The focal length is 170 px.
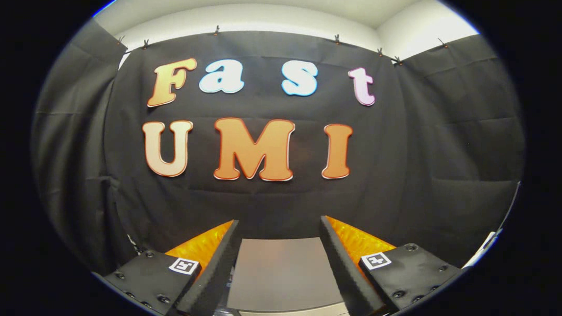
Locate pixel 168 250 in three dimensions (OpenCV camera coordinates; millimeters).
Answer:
(-717, 700, 726)

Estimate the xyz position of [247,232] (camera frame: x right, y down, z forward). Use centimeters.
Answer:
(-16.9, 44.2, 77.7)

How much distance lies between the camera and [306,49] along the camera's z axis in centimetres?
76.7

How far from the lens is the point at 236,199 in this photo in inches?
29.94

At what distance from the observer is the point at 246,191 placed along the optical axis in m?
0.761

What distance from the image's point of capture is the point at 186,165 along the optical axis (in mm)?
717

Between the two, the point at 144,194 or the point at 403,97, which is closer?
the point at 144,194

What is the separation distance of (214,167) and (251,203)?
26.0 centimetres

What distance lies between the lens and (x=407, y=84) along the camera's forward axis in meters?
0.799

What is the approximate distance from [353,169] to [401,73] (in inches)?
36.27

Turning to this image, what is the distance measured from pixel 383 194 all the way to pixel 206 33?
1.591m

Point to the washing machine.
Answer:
(284, 282)

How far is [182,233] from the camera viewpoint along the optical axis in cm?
73.6

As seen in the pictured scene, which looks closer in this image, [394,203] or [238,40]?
[238,40]

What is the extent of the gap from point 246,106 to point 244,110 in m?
0.028

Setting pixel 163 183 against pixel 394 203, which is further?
pixel 394 203

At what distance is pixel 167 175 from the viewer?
27.92 inches

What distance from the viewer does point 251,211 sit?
772mm
